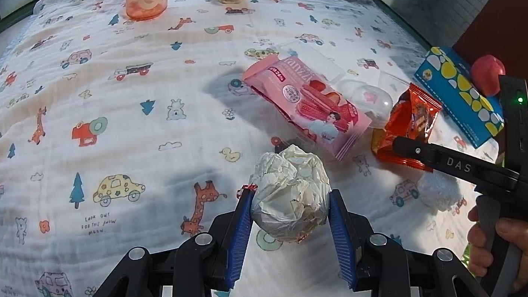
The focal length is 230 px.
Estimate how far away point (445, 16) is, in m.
0.915
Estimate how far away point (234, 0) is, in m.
0.359
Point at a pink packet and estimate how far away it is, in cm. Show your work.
Location: (307, 102)
Opposite edges: (258, 61), (355, 142)
Size in pixels = sqrt((355 - 258)^2 + (142 - 61)^2) = 126 px
Physical size ≈ 12.7 cm
Depth = focal length * physical size / size in pixels = 230 * 12.7 / 126 = 23.2 cm
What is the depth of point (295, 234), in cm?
10.7
